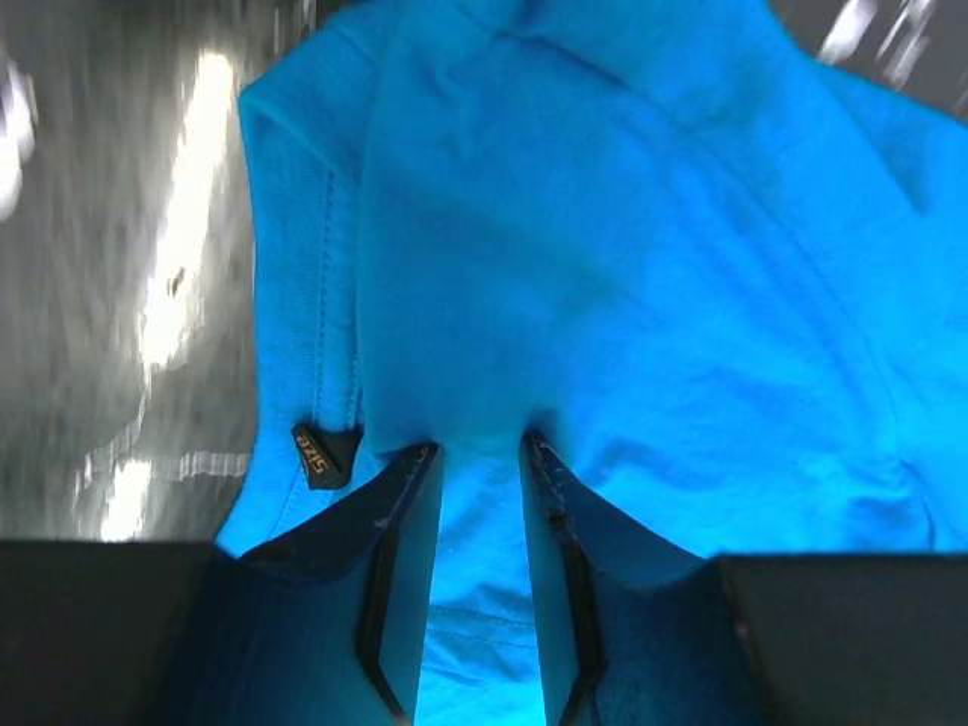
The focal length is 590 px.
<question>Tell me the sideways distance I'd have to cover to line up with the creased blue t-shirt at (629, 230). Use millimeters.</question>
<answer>right by 32</answer>
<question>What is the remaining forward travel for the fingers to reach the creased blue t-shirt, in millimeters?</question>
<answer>19</answer>
